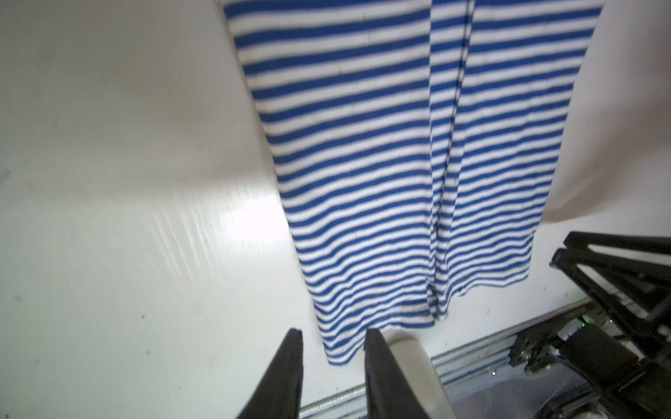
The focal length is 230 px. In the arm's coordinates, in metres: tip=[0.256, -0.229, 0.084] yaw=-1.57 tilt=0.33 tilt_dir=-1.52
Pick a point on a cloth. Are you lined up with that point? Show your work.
Cloth: pixel (411, 98)
Going straight down, the gripper lands at: (300, 244)
Gap right in the picture: about 0.067 m
Gap up in the picture: about 0.081 m
Picture right, in the arm's axes = (cos(yaw), sin(yaw)) = (cos(-1.57), sin(-1.57)) = (0.001, -1.000)
Picture up, in the arm's axes = (-sin(yaw), cos(yaw)) = (1.000, 0.001)
Move = gap right * picture right + gap up * picture up = 0.067 * (0.001, -1.000) + 0.081 * (1.000, 0.001) = (0.081, -0.067) m
Target = tip + move = (0.256, -0.229) + (0.081, -0.067) = (0.337, -0.296) m
Distance to move = sqrt(0.081^2 + (-0.067)^2) = 0.105 m
Lined up (within 0.02 m)? 0.105 >= 0.02, so no
